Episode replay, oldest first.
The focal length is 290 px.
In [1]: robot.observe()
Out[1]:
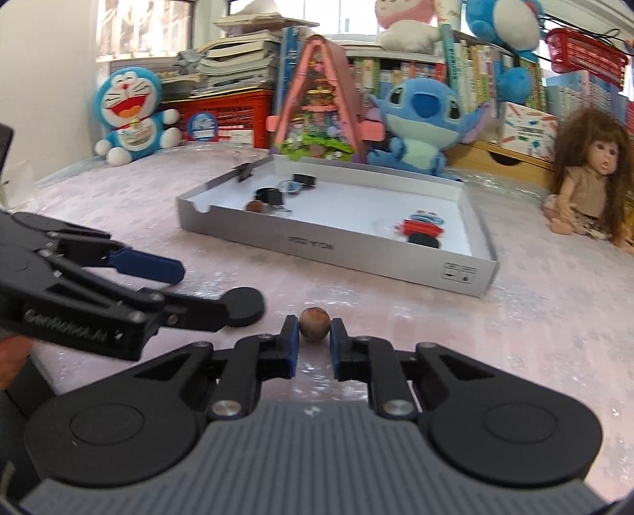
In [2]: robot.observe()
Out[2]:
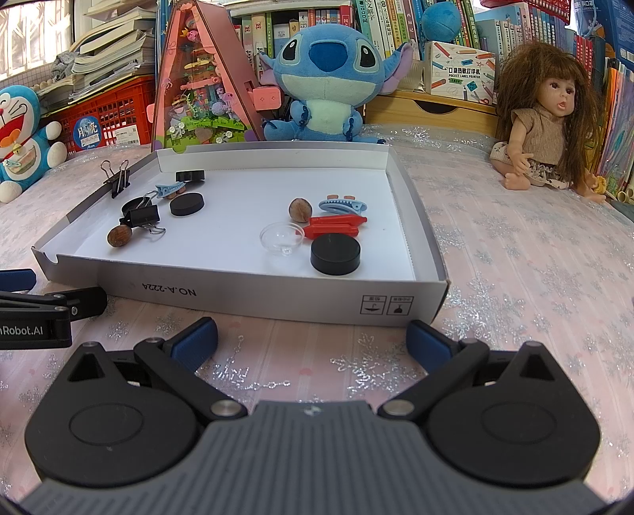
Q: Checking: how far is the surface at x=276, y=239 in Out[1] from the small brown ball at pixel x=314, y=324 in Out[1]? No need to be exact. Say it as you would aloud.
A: One hundred twenty-two millimetres
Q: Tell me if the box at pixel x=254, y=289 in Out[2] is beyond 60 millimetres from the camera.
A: Yep
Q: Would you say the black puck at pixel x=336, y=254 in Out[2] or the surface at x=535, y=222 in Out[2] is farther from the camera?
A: The surface at x=535, y=222 in Out[2]
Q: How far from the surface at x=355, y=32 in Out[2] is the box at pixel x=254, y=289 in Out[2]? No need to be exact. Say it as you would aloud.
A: Three hundred fifty-six millimetres
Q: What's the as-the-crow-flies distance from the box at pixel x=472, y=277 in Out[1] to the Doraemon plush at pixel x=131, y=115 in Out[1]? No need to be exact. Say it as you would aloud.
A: Seven hundred thirty-eight millimetres
